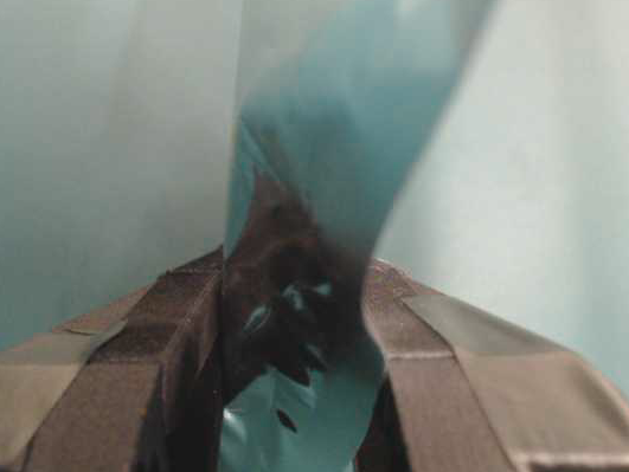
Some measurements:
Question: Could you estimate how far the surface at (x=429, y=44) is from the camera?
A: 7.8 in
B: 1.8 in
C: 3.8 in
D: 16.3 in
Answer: A

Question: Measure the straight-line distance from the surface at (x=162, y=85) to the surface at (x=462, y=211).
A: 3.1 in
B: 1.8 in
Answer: A

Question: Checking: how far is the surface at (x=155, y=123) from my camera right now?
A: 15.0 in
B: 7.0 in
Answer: B

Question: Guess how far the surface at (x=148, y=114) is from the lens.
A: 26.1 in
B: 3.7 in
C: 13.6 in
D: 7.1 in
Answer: D

